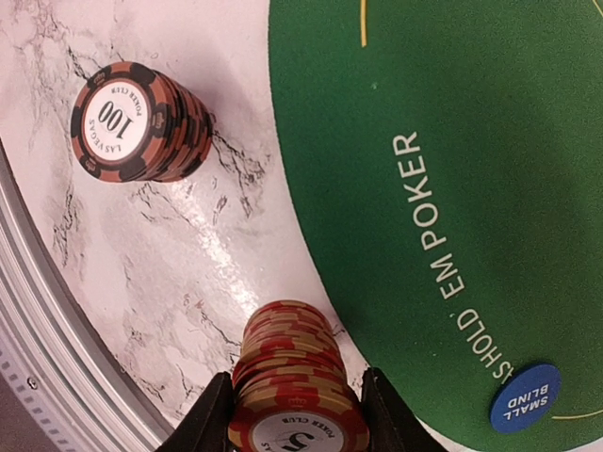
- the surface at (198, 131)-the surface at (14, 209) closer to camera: The surface at (198, 131)
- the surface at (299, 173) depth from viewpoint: 12.3 cm
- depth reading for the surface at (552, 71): 10.5 cm
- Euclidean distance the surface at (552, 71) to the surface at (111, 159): 18.5 cm
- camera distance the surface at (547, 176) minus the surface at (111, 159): 2.3 cm
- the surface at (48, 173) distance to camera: 13.3 cm
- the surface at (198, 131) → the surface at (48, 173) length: 9.6 cm
